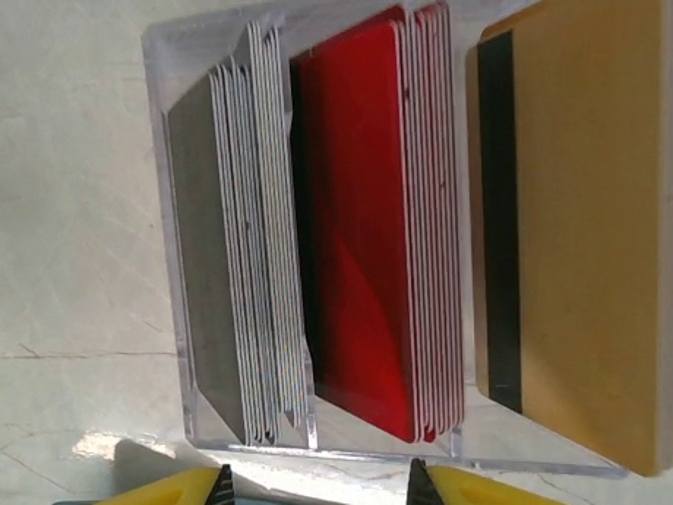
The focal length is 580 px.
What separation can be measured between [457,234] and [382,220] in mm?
15

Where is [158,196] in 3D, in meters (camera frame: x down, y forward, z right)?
(-0.018, 0.183, -0.057)

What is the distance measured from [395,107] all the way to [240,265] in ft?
0.15

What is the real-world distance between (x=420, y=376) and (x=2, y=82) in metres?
0.16

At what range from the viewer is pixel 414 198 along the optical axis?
0.11 metres

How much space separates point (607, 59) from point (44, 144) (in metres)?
0.16

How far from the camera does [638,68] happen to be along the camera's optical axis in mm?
97

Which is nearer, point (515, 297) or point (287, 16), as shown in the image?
point (515, 297)

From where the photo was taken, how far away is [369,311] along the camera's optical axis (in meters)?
0.13

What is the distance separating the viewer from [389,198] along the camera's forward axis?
0.12 meters

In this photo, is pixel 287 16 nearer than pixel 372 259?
No

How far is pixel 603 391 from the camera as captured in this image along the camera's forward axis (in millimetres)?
108

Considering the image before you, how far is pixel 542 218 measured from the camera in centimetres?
12.0

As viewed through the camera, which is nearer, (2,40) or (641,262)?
(641,262)

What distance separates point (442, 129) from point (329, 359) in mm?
63

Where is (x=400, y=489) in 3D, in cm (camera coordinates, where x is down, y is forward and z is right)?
(7.8, 18.7, 2.1)

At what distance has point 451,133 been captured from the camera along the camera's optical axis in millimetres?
114

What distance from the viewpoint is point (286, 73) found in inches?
4.74

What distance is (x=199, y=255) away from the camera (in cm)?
13.9

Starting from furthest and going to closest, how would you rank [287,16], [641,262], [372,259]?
[287,16]
[372,259]
[641,262]

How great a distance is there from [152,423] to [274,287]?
98 mm

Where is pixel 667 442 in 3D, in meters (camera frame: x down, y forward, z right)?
(0.033, 0.099, 0.057)

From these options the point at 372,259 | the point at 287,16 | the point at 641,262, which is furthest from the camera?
the point at 287,16
